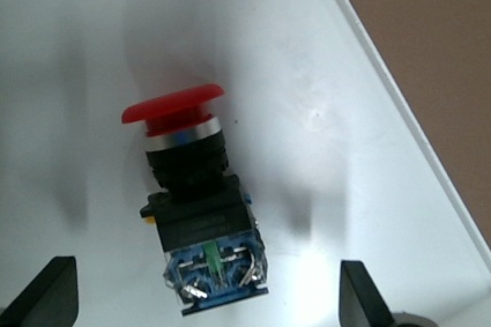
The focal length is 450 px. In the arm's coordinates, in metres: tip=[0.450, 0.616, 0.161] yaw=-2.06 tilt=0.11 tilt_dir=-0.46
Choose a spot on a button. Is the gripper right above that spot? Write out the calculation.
Button: at (198, 198)
Where the gripper would land: (212, 270)
Offset right in the image ≈ -0.004 m
Offset up in the image ≈ 0.029 m
Image right, in the arm's axes = (cos(yaw), sin(yaw)) = (cos(-2.06), sin(-2.06)) = (-0.470, -0.883)
Image up, in the arm's axes = (-sin(yaw), cos(yaw)) = (0.883, -0.470)
Move = offset right × image right + offset up × image up = -0.004 × (-0.470, -0.883) + 0.029 × (0.883, -0.470) = (0.027, -0.010) m
Goal = tip + move = (0.450, 0.616) + (0.027, -0.010) = (0.477, 0.606) m
Length of the move = √(0.027² + (-0.010)²) = 0.029 m
Lined up (within 0.02 m)? 0.029 ≥ 0.02, so no
